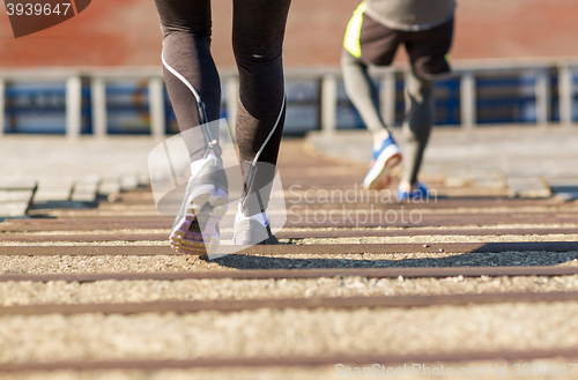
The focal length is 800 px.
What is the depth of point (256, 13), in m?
2.568
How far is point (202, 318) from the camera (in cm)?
231.9
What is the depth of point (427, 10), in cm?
358.6
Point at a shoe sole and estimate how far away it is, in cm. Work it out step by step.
Pixel: (200, 222)
Endpoints: (186, 252), (216, 187)
Size in the image = sqrt((216 - 186)**2 + (252 - 187)**2) = 72 px
Real size ~ 22.7 cm
Depth = focal length * real size / size in the image = 800 * 22.7 / 72 = 252.2 cm
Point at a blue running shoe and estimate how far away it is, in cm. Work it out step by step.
Pixel: (382, 165)
Endpoints: (370, 188), (394, 141)
Size in the image = sqrt((394 - 370)**2 + (188 - 141)**2) = 53 px
Real size ~ 23.7 cm
Depth = focal length * real size / size in the image = 800 * 23.7 / 53 = 357.7 cm
